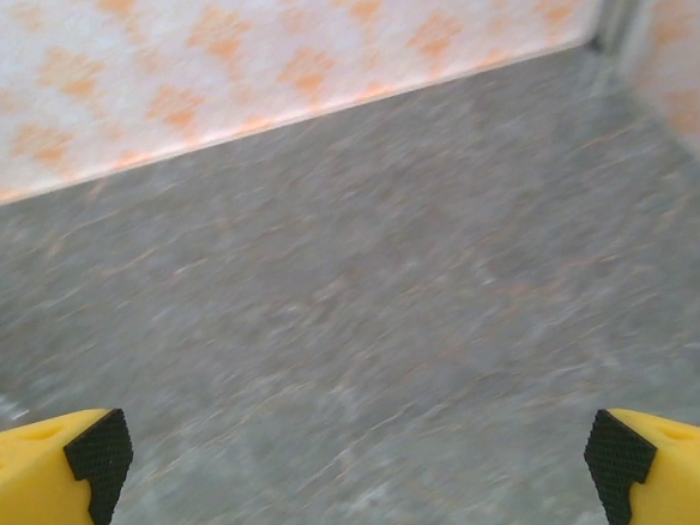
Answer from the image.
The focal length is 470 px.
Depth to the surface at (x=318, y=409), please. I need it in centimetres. 33.4 cm
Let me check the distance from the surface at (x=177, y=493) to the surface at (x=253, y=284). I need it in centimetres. 16.3 cm
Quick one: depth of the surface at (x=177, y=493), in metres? 0.316 m
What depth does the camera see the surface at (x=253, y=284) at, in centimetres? 39.9 cm
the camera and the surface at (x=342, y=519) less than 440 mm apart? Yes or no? yes
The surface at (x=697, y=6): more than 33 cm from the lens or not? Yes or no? yes
